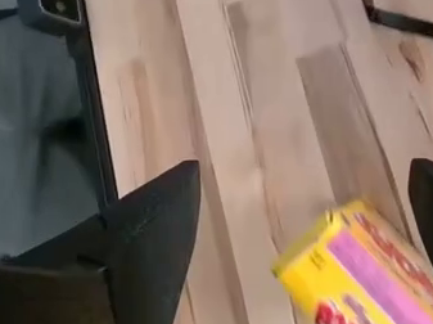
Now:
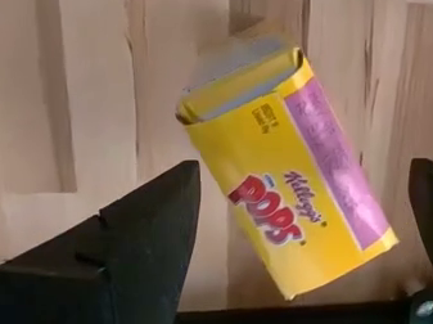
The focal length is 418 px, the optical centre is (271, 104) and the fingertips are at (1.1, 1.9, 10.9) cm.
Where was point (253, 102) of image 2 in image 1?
[308, 251]
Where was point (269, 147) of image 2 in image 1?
[325, 279]
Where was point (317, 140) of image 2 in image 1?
[357, 269]
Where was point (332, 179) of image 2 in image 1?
[377, 295]
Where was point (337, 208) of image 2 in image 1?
[387, 317]
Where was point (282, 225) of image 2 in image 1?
out of view
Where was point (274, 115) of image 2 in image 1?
[321, 257]
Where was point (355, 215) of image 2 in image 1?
[405, 320]
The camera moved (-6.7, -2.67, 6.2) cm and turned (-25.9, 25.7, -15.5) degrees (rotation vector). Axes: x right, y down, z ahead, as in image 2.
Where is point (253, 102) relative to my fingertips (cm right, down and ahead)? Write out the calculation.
In image 1: (308, 251)
Lens distortion: small
Corrected for the turn = (308, 251) rotated by (25.9, -25.7, 15.5) degrees = (99, 37)
Disparity in x = 99 − 253 = -154 px
Pixels from centre = 99 − 271 = -172 px
Depth = (focal length × move right − pixels from centre × move ahead) ÷ disparity = (418 × (-6.7) − (-172) × 6.2) ÷ (-154) = (-2800.6 − (-1066.4)) ÷ (-154) = -1734.2 ÷ (-154) = 11.3 cm
Right of the camera = (x − centre x) × depth ÷ focal length = (253 − 271) × 11.3 ÷ 418 = -0.5 cm
Down from the camera = (y − centre y) × depth ÷ focal length = (102 − 104) × 11.3 ÷ 418 = -0.1 cm
Offset = (right, down, depth) − fingertips = (-0.5, -0.1, 11.3) − (1.1, 1.9, 10.9) = (-1.6, -2.0, 0.4) cm
Between the fingers? maybe
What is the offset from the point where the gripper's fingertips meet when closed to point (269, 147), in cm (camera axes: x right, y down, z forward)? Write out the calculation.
In image 1: (325, 279)
Lens distortion: small
Corrected for the turn = (325, 279) rotated by (25.9, -25.7, 15.5) degrees = (111, 66)
Disparity in x = 111 − 269 = -158 px
Pixels from centre = 111 − 271 = -160 px
Depth = (focal length × move right − pixels from centre × move ahead) ÷ disparity = (418 × (-6.7) − (-160) × 6.2) ÷ (-158) = (-2800.6 − (-992)) ÷ (-158) = -1808.6 ÷ (-158) = 11.4 cm
Right of the camera = (x − centre x) × depth ÷ focal length = (269 − 271) × 11.4 ÷ 418 = -0.1 cm
Down from the camera = (y − centre y) × depth ÷ focal length = (147 − 104) × 11.4 ÷ 418 = 1.2 cm
Offset = (right, down, depth) − fingertips = (-0.1, 1.2, 11.4) − (1.1, 1.9, 10.9) = (-1.2, -0.7, 0.5) cm
Between the fingers? maybe
